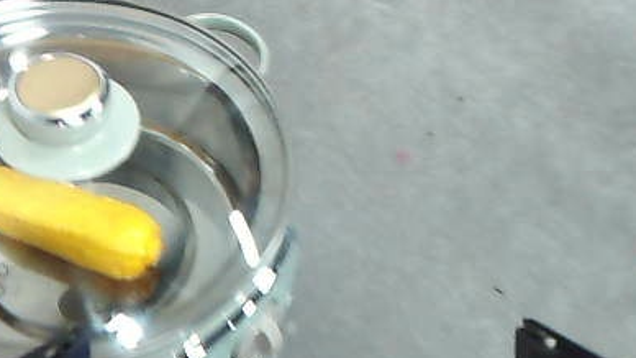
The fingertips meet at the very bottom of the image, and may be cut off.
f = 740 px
Lateral offset, tool tip to the yellow corn? Just about 11.5 centimeters left.
Find the left/right offset of the lid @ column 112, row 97 relative to the tips of the gripper. 9.5 centimeters left, roughly.
Camera-to-yellow corn range? Close to 43.7 centimeters.
How far forward along the gripper's pointing direction does the lid sit relative to the gripper's fingertips? About 24.8 centimeters along the axis.
